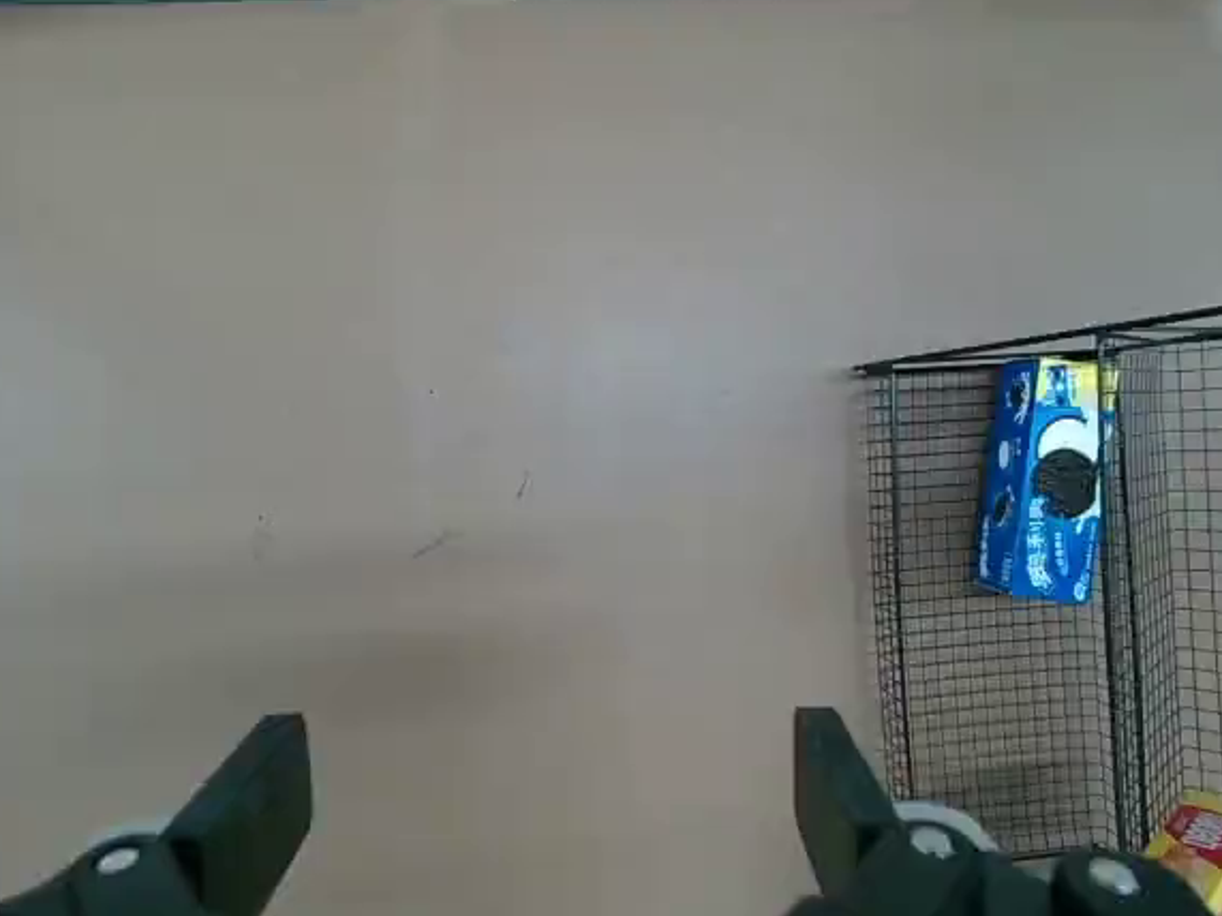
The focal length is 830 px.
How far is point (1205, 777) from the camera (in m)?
0.663
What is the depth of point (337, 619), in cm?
61.0
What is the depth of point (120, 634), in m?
0.596
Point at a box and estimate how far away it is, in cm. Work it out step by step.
Pixel: (1041, 482)
Edge pixels: (1032, 595), (1057, 360)
Size in pixels = √((1057 - 1032)² + (595 - 360)²) = 236 px
True size ≈ 16.9 cm
Depth = focal length × true size / size in pixels = 830 × 16.9 / 236 = 59.4 cm
